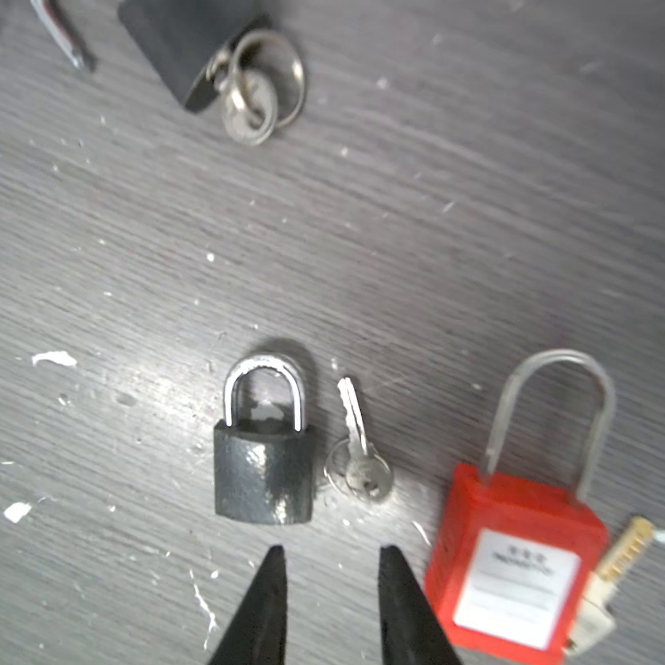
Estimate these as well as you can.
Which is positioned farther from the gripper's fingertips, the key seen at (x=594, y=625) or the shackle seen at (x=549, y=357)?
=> key
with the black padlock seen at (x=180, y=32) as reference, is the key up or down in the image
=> down
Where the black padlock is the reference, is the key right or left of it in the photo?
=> right
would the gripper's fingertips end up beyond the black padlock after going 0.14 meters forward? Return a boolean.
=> true
